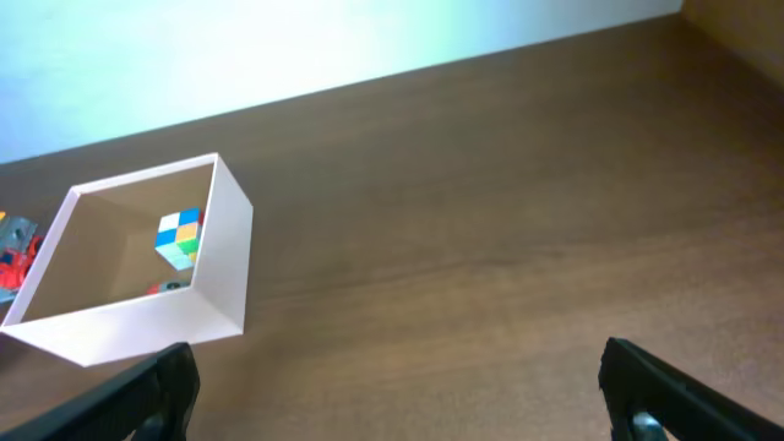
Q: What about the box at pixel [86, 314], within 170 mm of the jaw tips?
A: no
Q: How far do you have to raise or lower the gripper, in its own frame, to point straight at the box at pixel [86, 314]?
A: 155 mm down
